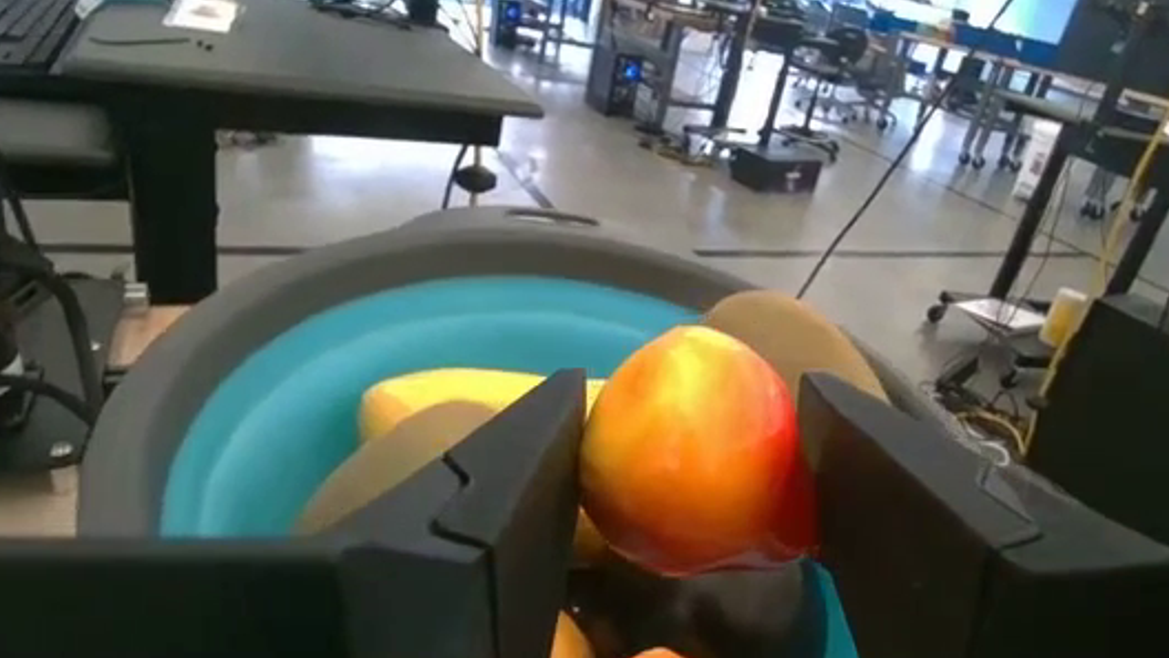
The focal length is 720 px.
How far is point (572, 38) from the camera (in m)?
5.35
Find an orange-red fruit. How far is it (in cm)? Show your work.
Position in the image: (696, 479)
Edges: (679, 329), (706, 571)
Size in the image = sqrt((706 - 679)^2 + (571 - 329)^2) = 244 px
Physical size: about 2.9 cm
Distance from the camera = focal length * physical size / size in the image = 720 * 2.9 / 244 = 8.6 cm
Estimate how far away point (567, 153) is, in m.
4.13
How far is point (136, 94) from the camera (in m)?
0.65
